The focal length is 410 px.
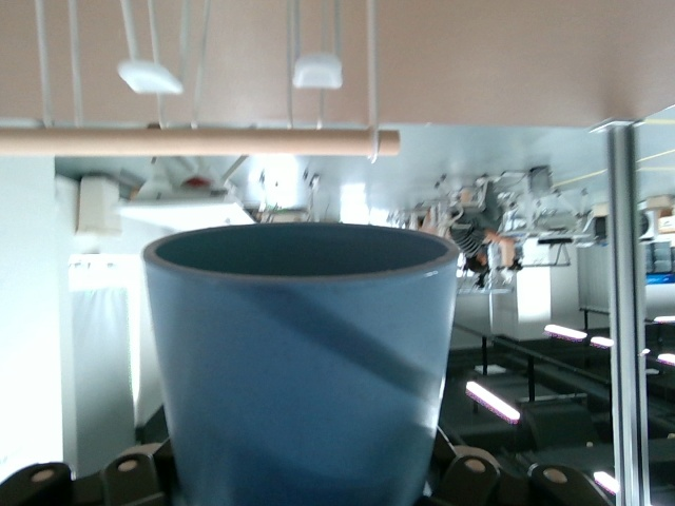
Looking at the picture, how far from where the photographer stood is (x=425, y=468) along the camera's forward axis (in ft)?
0.348

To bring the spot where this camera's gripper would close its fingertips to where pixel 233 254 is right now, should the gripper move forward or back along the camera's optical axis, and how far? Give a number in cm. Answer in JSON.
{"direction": "back", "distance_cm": 3.1}

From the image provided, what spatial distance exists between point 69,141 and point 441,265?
195 millimetres

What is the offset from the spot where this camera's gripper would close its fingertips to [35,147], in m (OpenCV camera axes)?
(-0.136, -0.115, 0.030)

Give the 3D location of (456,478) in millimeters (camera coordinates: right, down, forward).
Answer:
(29, 56, 102)

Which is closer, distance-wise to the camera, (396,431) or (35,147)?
(396,431)

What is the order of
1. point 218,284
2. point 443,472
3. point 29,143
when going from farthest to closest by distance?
point 29,143 → point 443,472 → point 218,284

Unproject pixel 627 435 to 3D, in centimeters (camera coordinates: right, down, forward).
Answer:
(53.9, 33.6, 76.3)

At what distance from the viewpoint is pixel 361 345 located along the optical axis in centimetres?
8.1

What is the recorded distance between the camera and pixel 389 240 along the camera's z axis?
0.132 m

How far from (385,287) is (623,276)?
2.771 ft

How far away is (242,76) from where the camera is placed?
0.492m

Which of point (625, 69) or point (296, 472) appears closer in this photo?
point (296, 472)

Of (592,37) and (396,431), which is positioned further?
(592,37)

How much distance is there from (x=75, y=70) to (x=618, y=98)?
2.397 feet

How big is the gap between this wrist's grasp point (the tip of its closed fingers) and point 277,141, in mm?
131

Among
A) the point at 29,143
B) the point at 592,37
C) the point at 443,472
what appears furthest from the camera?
the point at 592,37

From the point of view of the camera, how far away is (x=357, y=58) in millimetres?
462

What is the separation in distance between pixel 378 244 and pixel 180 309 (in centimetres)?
7.1

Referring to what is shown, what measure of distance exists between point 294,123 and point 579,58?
0.405 metres

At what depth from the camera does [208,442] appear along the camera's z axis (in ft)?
0.291

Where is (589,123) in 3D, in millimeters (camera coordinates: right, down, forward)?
(450, -242, 734)

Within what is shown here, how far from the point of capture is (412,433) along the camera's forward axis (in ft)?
0.316

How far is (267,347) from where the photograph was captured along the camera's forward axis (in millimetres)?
79

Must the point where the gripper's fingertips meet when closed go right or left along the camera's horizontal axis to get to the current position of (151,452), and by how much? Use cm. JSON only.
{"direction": "left", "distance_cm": 4.4}

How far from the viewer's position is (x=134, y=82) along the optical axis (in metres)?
0.162

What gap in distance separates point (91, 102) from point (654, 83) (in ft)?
2.554
